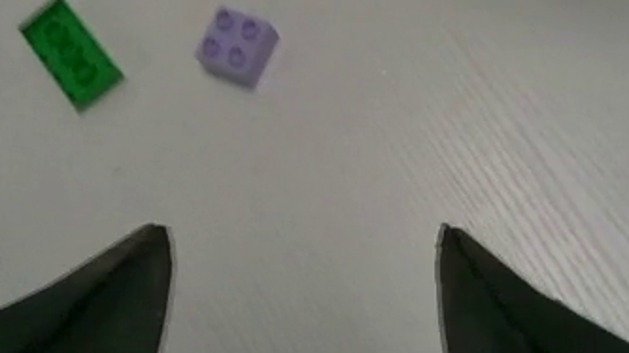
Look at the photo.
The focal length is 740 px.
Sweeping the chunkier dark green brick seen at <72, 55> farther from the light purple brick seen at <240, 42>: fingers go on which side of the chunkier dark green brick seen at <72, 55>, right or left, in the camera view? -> right
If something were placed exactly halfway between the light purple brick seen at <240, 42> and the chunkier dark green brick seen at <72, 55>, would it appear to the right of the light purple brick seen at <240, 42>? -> no
